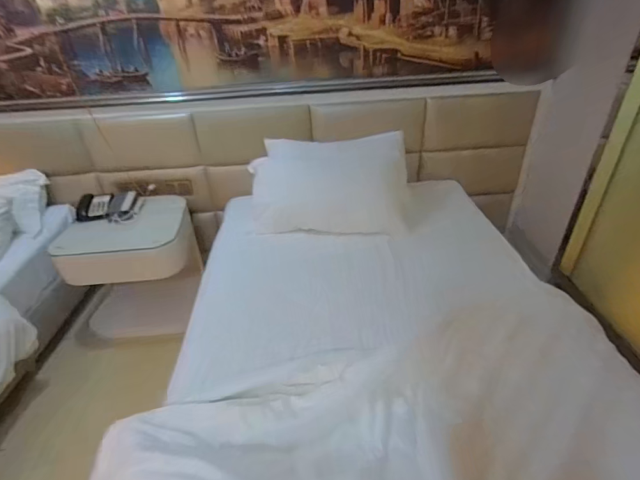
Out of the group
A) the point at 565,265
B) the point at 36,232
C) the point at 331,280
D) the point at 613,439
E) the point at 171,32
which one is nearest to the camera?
the point at 613,439

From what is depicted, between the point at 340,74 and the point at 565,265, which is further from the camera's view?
the point at 565,265

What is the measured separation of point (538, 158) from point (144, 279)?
93.60 inches

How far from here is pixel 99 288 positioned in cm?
210.1

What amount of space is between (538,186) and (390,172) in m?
1.10

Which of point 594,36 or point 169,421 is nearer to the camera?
point 169,421

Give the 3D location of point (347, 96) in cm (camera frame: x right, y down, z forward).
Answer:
(14.8, -78.3, 200.3)

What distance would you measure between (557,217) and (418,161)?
2.762 ft

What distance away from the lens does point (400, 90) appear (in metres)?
2.02

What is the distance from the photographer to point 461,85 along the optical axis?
2.06 metres

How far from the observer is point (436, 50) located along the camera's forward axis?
6.119 ft

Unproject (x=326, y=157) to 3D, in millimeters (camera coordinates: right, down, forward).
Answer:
(29, -386, 1726)

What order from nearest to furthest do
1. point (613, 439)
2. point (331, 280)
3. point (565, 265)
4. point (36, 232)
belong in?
1. point (613, 439)
2. point (331, 280)
3. point (36, 232)
4. point (565, 265)

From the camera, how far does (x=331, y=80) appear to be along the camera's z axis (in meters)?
1.95

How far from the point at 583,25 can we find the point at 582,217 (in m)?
0.95

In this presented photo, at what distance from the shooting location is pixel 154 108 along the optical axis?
1.95m

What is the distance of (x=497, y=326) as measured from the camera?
4.128ft

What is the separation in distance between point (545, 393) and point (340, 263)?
86.4cm

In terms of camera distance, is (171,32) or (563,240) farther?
(563,240)

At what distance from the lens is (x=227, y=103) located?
1.97 metres

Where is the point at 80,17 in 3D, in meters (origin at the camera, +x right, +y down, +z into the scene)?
(-1.111, -1.031, 1.700)

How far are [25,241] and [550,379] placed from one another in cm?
237.7

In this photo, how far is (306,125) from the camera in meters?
2.06
